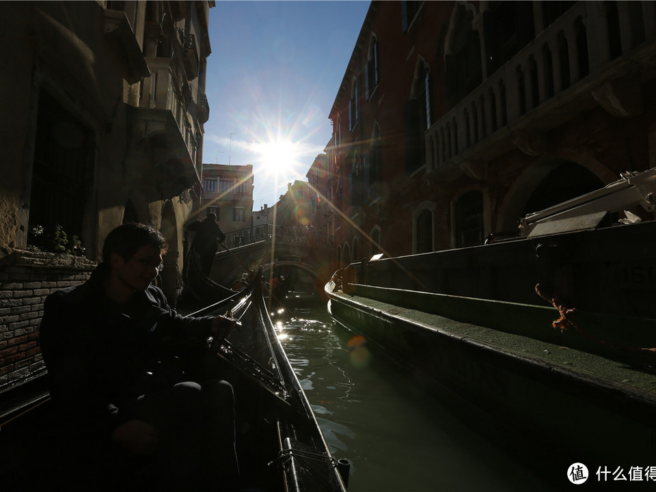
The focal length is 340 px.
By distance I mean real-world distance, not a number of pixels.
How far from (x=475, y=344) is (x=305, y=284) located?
104 ft

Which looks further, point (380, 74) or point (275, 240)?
point (275, 240)

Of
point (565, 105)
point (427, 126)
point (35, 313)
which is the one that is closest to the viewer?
point (35, 313)

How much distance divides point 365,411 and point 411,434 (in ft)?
1.95

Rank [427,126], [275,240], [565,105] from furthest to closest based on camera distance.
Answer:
1. [275,240]
2. [427,126]
3. [565,105]

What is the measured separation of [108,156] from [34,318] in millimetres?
2805

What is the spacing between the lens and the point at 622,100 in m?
3.73

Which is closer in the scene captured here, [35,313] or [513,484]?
[513,484]

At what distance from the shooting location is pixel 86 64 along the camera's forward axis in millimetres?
4462

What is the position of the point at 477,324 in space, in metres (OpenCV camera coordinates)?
(1.29, 0.68, 3.01)

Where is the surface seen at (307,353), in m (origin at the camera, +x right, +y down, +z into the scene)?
(-0.35, 1.79, 5.69)

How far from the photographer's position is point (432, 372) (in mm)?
3623

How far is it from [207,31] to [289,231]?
10.9 meters

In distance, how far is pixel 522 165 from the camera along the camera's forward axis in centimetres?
558

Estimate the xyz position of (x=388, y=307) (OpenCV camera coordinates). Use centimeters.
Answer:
(86, 89, 495)

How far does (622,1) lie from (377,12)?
1090cm

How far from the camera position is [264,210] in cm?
4640

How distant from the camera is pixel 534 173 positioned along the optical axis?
541cm

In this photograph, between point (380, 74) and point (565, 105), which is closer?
point (565, 105)

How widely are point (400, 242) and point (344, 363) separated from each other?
5638mm

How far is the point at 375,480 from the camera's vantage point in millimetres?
2266

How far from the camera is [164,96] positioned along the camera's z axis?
6605 millimetres

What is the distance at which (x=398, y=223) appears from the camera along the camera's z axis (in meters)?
10.2
